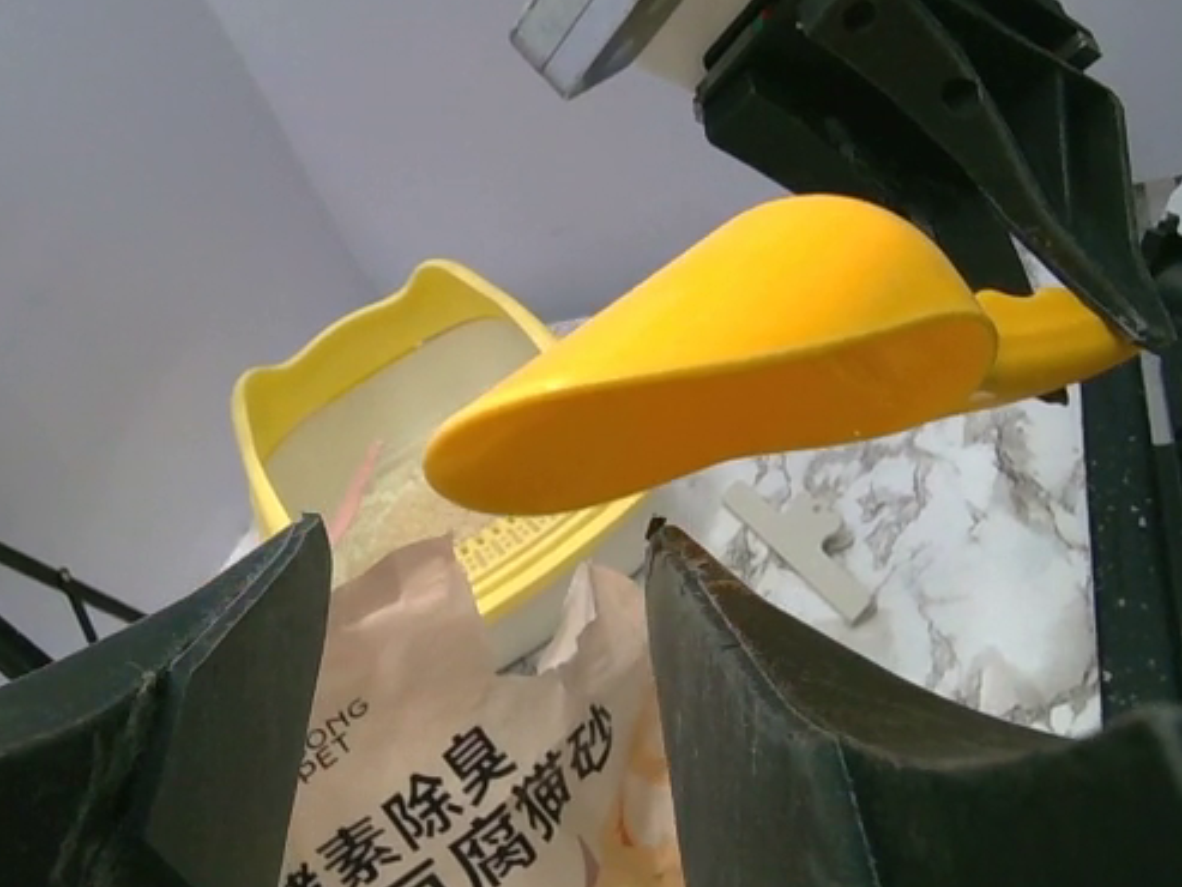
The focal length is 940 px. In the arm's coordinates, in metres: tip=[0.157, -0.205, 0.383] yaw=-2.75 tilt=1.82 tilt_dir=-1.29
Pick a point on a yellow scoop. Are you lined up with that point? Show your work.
Yellow scoop: at (813, 324)
Where the gripper would land, going straight down: (484, 551)
Offset right in the picture: about 0.060 m
Offset up in the picture: about 0.016 m
Picture right, in the arm's axes = (cos(yaw), sin(yaw)) = (cos(-2.75), sin(-2.75)) = (-0.924, -0.382)
Picture up, in the arm's axes = (-sin(yaw), cos(yaw)) = (0.382, -0.924)
Move = offset right * picture right + offset up * picture up = 0.060 * (-0.924, -0.382) + 0.016 * (0.382, -0.924) = (-0.049, -0.038) m
Goal = tip + move = (0.157, -0.205) + (-0.049, -0.038) = (0.108, -0.243) m
Length of the move = sqrt((-0.049)^2 + (-0.038)^2) = 0.062 m
Lined up (within 0.02 m)? 0.062 >= 0.02, so no
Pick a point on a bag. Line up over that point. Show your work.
Bag: at (483, 847)
Where the gripper would land, going straight down: (484, 551)
Offset right in the picture: about -0.094 m
Offset up in the picture: about 0.079 m, after correcting for the viewing angle (in raw pixels, the point is below the landing spot)
Picture right, in the arm's axes = (cos(yaw), sin(yaw)) = (cos(-2.75), sin(-2.75)) = (-0.924, -0.382)
Picture up, in the arm's axes = (-sin(yaw), cos(yaw)) = (0.382, -0.924)
Move = offset right * picture right + offset up * picture up = -0.094 * (-0.924, -0.382) + 0.079 * (0.382, -0.924) = (0.117, -0.037) m
Goal = tip + move = (0.157, -0.205) + (0.117, -0.037) = (0.274, -0.242) m
Length of the move = sqrt(0.117^2 + (-0.037)^2) = 0.123 m
Lined up already (within 0.02 m)? 0.123 >= 0.02, so no
